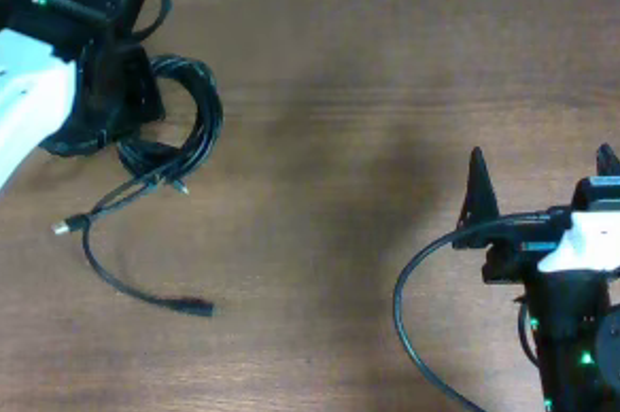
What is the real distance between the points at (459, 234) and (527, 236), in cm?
5.5
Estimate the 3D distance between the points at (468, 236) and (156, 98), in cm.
25.9
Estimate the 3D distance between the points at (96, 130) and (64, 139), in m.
0.030
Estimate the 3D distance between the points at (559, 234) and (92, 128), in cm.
35.4
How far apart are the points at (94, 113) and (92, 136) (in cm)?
5.8
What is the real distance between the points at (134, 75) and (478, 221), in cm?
28.5
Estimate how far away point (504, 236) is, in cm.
70.2
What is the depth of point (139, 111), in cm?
77.1
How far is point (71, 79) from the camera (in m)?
0.582
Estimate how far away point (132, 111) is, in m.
0.771
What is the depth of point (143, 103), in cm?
77.2
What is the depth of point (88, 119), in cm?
72.7
